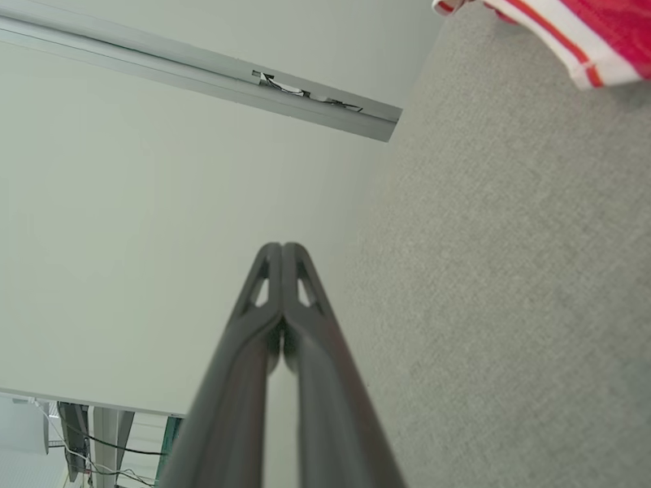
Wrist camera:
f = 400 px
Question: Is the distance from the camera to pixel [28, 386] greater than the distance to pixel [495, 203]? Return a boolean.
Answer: true

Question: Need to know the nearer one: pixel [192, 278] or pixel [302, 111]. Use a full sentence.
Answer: Of pixel [192, 278] and pixel [302, 111], the lower depth value goes to pixel [302, 111].

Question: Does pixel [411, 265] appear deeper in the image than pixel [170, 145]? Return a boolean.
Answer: false

